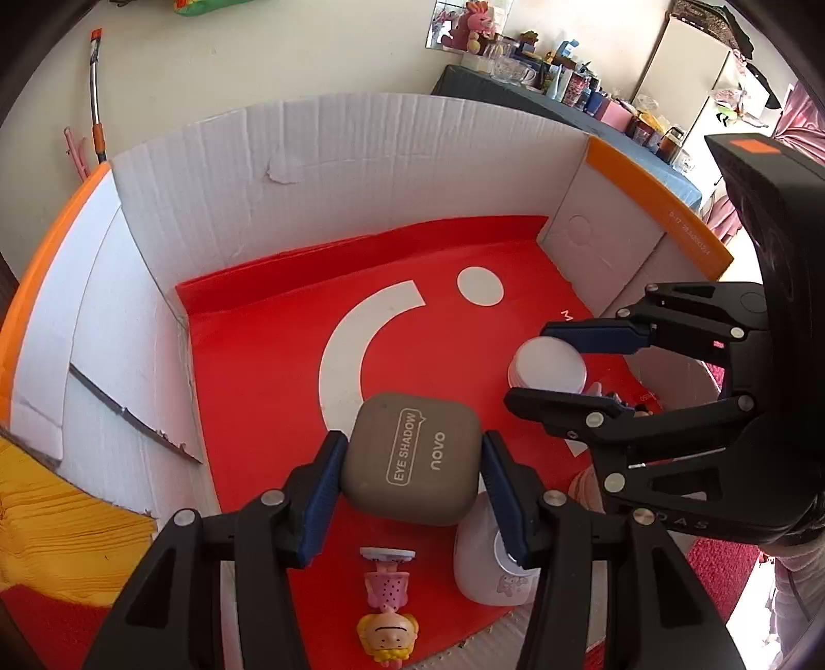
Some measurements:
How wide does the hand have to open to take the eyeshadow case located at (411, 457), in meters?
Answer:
approx. 0.046 meters
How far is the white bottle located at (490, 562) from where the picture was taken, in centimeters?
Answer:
approx. 9.6 centimeters
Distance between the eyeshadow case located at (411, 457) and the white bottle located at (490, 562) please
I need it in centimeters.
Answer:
approx. 5.0 centimeters
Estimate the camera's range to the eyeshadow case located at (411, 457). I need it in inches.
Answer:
approx. 4.1 inches
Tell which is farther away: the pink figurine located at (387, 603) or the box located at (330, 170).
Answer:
the box
